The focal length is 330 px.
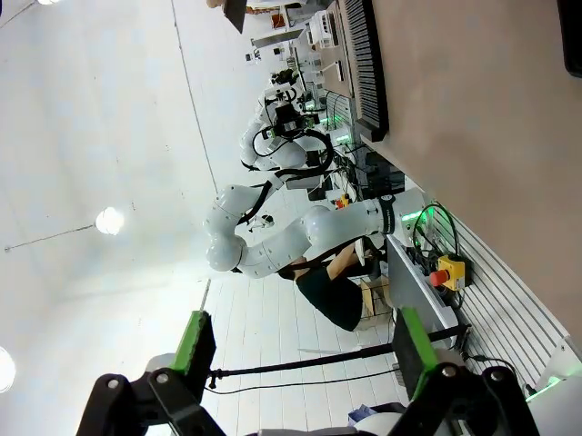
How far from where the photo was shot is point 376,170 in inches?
91.06

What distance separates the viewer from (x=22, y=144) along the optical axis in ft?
13.646

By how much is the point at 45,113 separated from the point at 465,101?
255.00 inches

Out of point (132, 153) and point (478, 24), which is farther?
point (132, 153)

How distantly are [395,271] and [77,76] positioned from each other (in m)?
5.807

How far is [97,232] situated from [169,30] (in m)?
4.031

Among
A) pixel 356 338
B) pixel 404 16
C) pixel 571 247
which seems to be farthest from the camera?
pixel 356 338

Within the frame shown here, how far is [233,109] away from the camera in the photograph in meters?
5.123

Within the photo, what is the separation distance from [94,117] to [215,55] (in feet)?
7.722

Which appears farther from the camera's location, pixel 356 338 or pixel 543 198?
pixel 356 338

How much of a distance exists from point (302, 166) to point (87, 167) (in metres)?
5.562

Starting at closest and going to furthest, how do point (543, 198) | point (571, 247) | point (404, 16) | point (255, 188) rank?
point (571, 247) → point (543, 198) → point (404, 16) → point (255, 188)

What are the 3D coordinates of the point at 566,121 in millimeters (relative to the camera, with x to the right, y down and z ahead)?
(254, -97, 214)

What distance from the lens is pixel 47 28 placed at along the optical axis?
148.17 inches

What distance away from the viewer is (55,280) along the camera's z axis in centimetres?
484.2

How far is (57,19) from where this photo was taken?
3753mm

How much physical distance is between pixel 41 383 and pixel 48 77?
4.958m

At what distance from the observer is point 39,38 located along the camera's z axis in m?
3.795

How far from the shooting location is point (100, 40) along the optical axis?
4159 millimetres

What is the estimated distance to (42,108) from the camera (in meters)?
4.386

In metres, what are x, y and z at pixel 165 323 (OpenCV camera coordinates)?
(-1.664, 1.286, 3.904)

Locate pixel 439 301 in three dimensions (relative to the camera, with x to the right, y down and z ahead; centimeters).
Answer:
(45.8, 23.7, 93.1)

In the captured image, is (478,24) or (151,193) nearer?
(478,24)
